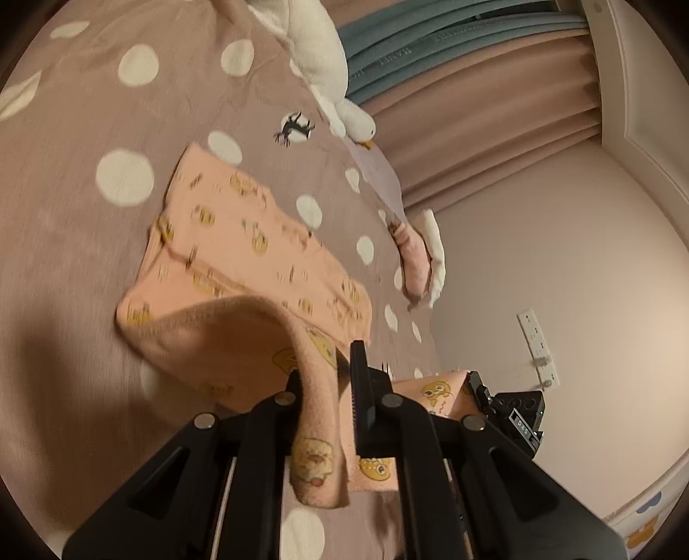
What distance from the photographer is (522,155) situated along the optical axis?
1325mm

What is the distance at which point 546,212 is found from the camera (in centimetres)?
122.0

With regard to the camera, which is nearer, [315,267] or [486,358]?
[315,267]

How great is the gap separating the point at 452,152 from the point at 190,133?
1475 mm

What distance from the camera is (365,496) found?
10.29 inches

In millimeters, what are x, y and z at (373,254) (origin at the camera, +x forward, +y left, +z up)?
(663, -72, 69)

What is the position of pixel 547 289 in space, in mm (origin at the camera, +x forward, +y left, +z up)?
(1072, -1045, -38)

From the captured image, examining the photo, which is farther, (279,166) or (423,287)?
(423,287)

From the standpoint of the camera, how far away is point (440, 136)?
4.111ft

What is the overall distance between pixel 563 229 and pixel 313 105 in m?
1.48

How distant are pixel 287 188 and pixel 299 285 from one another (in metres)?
0.20

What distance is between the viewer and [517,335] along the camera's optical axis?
1.09 meters

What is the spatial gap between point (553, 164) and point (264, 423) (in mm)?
2098

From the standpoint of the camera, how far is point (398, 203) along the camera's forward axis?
120.8 cm

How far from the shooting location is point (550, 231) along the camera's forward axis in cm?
116.9

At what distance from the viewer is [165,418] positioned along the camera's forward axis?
0.13 m

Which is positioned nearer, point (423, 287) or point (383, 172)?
point (423, 287)

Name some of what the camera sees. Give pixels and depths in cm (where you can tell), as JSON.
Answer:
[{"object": "brown polka-dot bed cover", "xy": [77, 142]}, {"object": "small pink garment", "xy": [258, 254], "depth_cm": 30.1}, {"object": "wall socket", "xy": [538, 344], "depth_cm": 100.1}]
